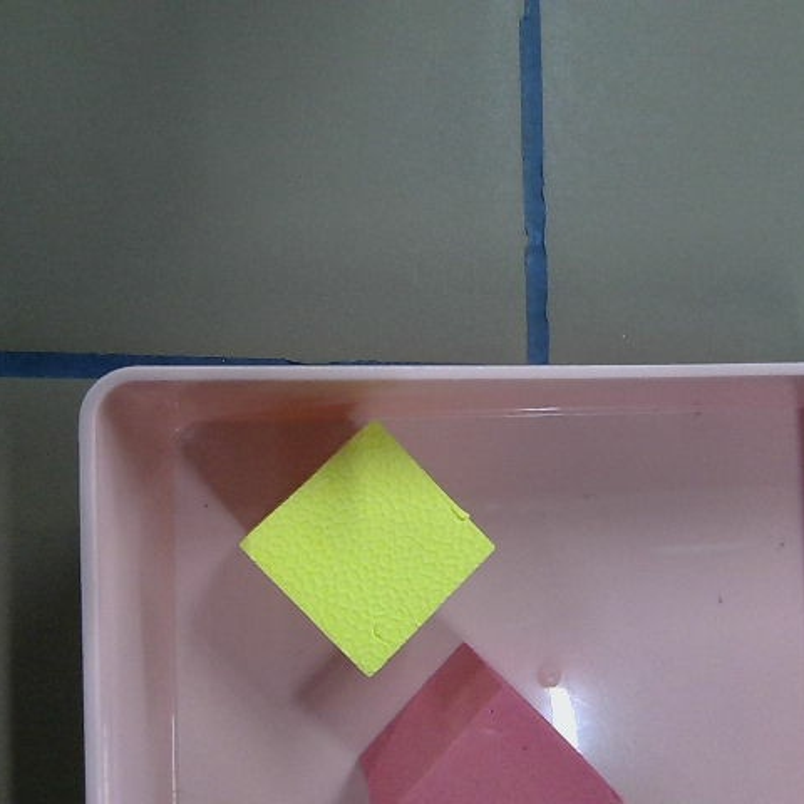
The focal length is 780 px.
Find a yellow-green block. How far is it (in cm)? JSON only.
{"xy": [367, 545], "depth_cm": 26.2}
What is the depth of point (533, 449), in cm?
33.7
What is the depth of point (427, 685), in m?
0.316
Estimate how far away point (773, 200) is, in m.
0.370
